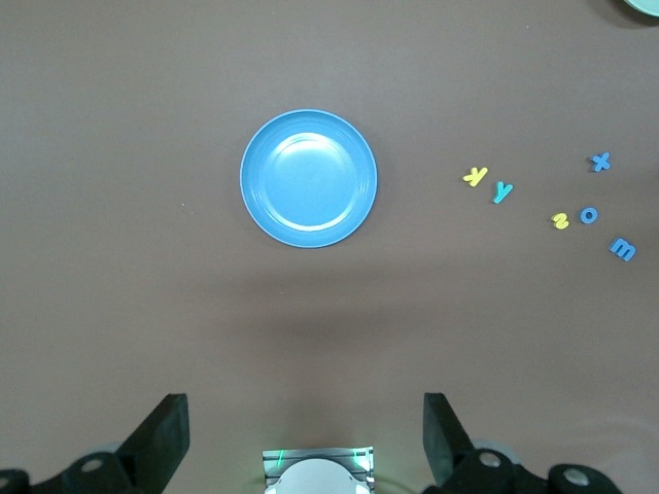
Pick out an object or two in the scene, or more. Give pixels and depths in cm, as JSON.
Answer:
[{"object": "blue plate", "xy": [309, 177], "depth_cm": 59.1}]

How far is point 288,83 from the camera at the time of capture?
22.44 inches

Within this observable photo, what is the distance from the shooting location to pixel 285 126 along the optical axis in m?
0.570

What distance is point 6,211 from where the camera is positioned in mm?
605

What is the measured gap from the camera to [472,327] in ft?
2.133

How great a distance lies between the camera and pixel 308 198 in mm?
596

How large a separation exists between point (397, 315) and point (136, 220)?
17.12 inches

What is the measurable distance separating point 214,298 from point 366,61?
0.425 m

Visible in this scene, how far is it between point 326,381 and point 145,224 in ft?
1.260

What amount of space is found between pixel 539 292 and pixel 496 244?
0.110m

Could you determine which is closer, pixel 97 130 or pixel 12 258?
pixel 97 130

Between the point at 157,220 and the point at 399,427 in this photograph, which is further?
the point at 399,427

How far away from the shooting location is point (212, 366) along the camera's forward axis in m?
0.661

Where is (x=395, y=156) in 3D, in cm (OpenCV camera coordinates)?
(9.4, -14.0, 59.2)

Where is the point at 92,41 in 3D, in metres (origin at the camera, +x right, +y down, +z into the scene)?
(-0.338, -0.295, 0.556)

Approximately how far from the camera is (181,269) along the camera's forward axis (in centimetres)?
62.6

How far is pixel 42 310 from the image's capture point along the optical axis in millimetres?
638

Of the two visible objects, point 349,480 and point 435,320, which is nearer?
point 435,320
